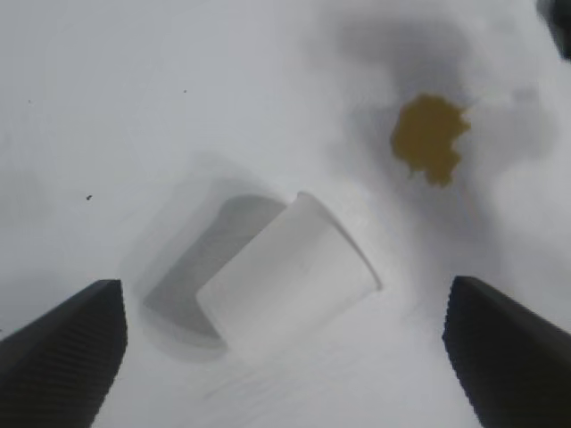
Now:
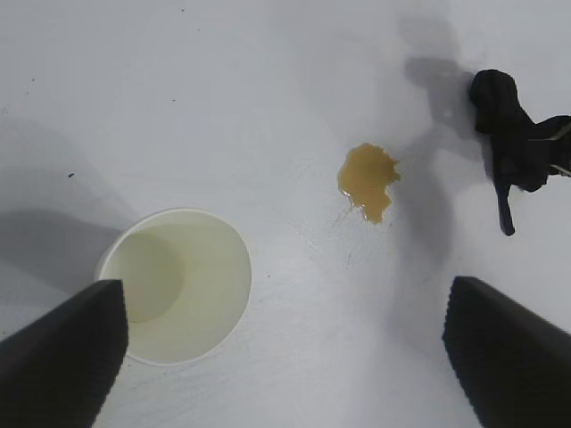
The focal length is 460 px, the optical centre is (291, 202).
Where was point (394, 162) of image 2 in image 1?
[460, 110]
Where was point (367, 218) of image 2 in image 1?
[432, 182]
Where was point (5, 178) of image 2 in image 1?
[22, 219]
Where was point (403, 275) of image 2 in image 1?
[483, 240]
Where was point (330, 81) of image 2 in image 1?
[368, 27]
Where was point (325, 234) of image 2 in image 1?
[382, 211]
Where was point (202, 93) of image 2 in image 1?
[215, 78]
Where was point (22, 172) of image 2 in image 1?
[38, 209]
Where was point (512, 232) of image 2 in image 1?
out of view
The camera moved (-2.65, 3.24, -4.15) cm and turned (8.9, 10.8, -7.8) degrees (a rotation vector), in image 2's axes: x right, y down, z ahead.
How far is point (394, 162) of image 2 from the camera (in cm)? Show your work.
In image 1: (460, 110)
Lens distortion: small
Without the rotation = (460, 110) rotated by (-8.9, -10.8, 7.8) degrees = (371, 202)
Parallax in y = 202 - 162 = 40 px
Pixels from centre = 202 - 202 = 0 px
Depth = (focal length * move down - pixels from centre * move ahead) / parallax = (460 * 3.24 - 0 * (-4.15)) / 40 = (1490.4 - 0) / 40 = 1490.4 / 40 = 37.3 cm
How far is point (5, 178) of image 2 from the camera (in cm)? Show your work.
In image 1: (22, 219)
Lens distortion: small
Without the rotation = (22, 219) rotated by (-8.9, -10.8, 7.8) degrees = (-120, 250)
Parallax in x = -120 - 5 = -125 px
Pixels from centre = -120 - 291 = -411 px
Depth = (focal length * move right - pixels from centre * move ahead) / parallax = (460 * (-2.65) - (-411) * (-4.15)) / (-125) = (-1219 - 1705.65) / (-125) = -2924.65 / (-125) = 23.4 cm
